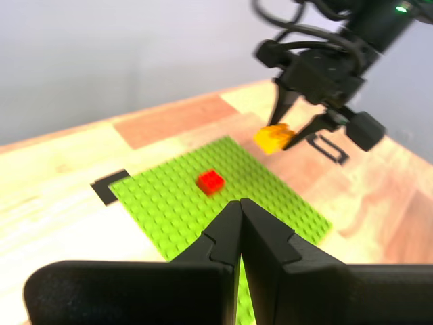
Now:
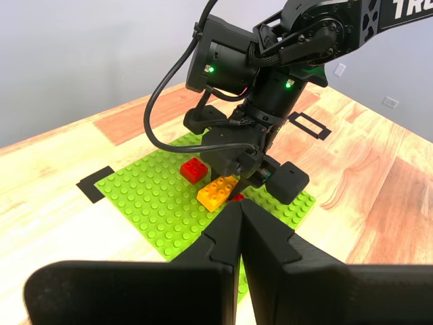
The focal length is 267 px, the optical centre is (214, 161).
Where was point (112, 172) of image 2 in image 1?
[128, 175]
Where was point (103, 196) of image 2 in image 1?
[117, 199]
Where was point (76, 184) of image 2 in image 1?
[91, 184]
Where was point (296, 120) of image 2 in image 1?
[315, 141]
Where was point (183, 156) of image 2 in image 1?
[199, 166]
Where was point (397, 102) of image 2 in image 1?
[411, 135]
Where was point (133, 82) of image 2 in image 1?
[151, 90]
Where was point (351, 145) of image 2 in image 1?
[370, 172]
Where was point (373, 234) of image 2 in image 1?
hidden
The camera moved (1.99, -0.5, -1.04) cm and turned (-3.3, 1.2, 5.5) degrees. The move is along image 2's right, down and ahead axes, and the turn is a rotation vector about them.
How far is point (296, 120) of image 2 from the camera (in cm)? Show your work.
Same point in image 1: (315, 141)
Lens distortion: small
Without the rotation = (315, 141) rotated by (3.3, -1.2, -5.5) degrees = (306, 116)
Disparity in x = 306 - 296 = 10 px
Pixels from centre = 306 - 214 = 92 px
Depth = (focal length · move right - pixels from centre · move ahead) / disparity = (267 · 1.99 - 92 · (-1.04)) / 10 = (531.33 - (-95.68)) / 10 = 627.01 / 10 = 62.7 cm
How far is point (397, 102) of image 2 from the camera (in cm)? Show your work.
Same point in image 1: (411, 135)
Lens distortion: small
Without the rotation = (411, 135) rotated by (3.3, -1.2, -5.5) degrees = (400, 101)
Disparity in x = 400 - 397 = 3 px, too small to triangulate
Depth ≈ 166.3 cm
